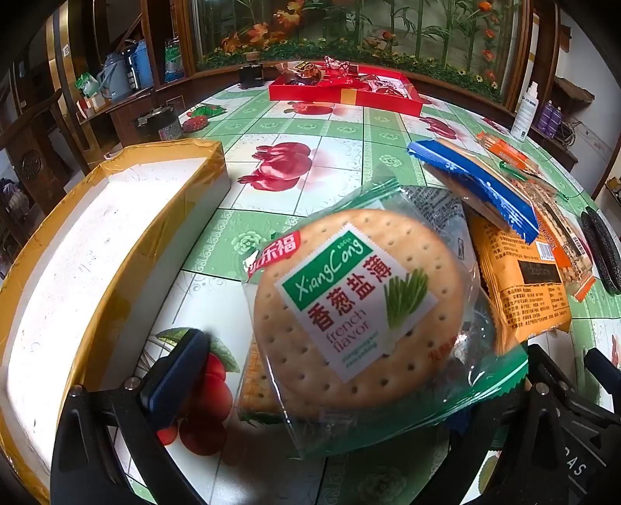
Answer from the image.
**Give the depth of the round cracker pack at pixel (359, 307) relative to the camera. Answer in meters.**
0.07

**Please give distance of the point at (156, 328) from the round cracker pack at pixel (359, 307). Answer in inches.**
5

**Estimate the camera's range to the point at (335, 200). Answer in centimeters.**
18

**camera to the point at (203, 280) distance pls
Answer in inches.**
5

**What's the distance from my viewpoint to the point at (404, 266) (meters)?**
0.07

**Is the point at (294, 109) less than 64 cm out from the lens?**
yes

